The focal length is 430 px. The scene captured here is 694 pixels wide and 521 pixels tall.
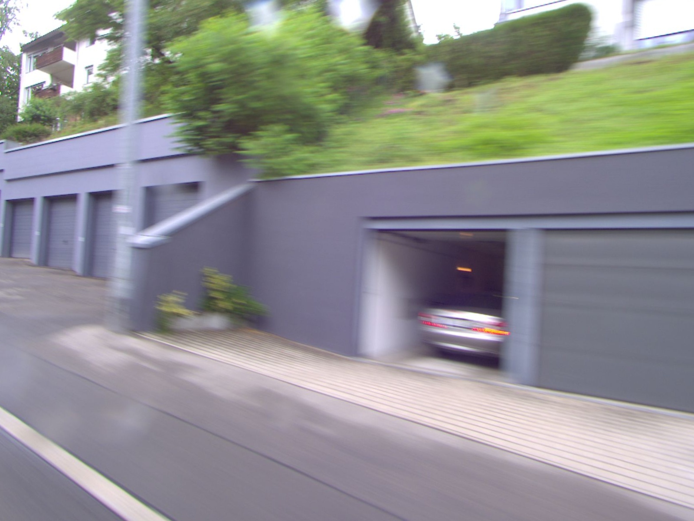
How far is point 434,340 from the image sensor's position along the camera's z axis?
7702 millimetres

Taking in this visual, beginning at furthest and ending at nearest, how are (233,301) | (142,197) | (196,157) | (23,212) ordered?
(23,212) > (142,197) > (196,157) > (233,301)

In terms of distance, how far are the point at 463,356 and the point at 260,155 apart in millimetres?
5633

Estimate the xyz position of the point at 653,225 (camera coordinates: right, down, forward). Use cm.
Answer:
(400, -43, 537)

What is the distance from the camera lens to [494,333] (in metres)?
7.04

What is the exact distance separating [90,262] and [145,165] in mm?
4017

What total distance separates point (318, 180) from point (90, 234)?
30.7ft

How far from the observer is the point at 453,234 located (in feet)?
26.6

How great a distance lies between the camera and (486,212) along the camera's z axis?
647 centimetres

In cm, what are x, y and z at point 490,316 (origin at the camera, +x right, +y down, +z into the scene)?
(244, 92, 709)

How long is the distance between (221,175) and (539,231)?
23.9 ft

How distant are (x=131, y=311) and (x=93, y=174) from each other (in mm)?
8951

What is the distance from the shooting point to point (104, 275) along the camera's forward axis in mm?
13539

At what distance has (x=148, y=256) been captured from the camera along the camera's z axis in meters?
6.74

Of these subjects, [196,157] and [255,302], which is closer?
[255,302]

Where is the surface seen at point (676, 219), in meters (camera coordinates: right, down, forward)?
(4.20, -0.51, 5.22)

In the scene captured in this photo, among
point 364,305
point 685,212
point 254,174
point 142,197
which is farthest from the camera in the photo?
point 142,197

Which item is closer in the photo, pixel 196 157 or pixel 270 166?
pixel 270 166

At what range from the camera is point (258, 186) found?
9.16 metres

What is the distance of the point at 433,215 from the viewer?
6983 mm

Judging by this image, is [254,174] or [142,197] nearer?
[254,174]

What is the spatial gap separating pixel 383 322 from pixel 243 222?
354cm

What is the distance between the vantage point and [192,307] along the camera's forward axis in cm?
788
